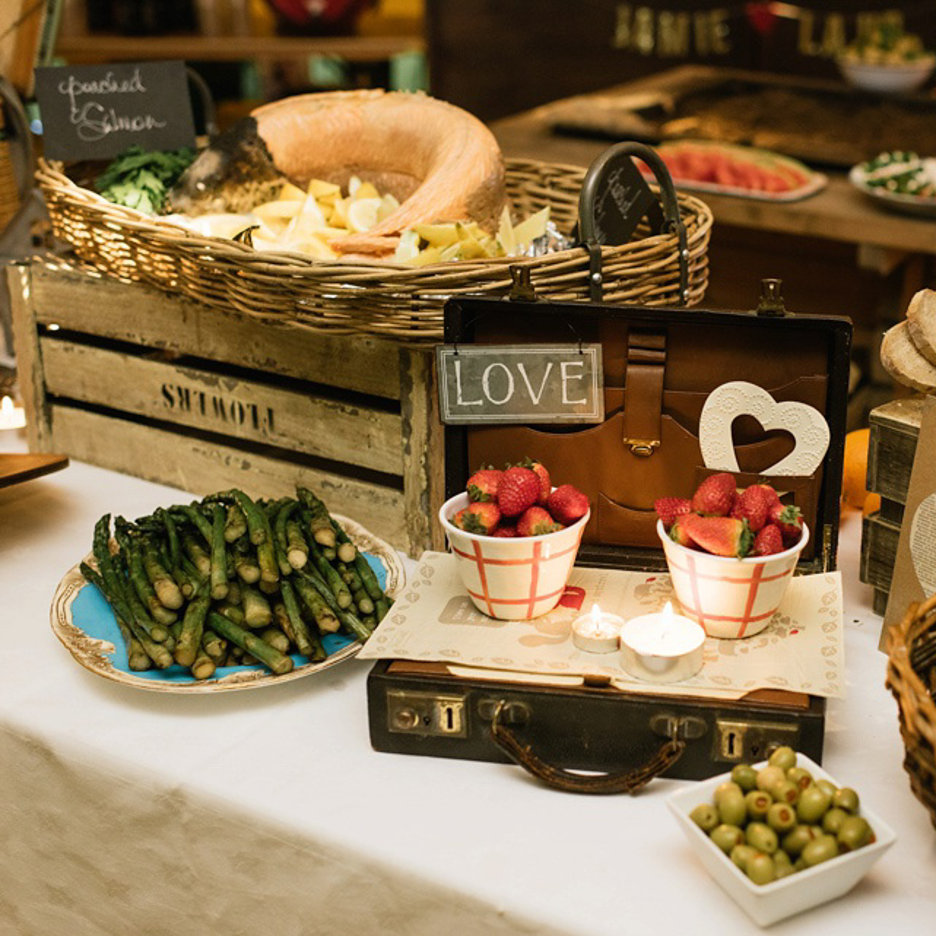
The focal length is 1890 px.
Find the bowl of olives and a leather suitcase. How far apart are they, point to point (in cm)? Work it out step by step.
Bowl of olives: pixel (781, 835), depth ~ 122.2 cm
Leather suitcase: pixel (627, 535), depth ~ 152.3 cm
Gap in the image plane ~ 21.5 cm
Depth gap = 152.3 - 122.2 = 30.1 cm
Total distance = sqrt(gap in the image plane**2 + depth gap**2) = sqrt(21.5**2 + 30.1**2) = 37.0 cm
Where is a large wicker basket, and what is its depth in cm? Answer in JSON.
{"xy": [374, 282], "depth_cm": 151.7}
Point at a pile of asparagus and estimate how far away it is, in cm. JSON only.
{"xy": [234, 581], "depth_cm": 147.0}
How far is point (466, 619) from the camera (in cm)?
140.7
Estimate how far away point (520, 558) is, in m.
1.376
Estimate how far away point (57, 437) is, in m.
1.832
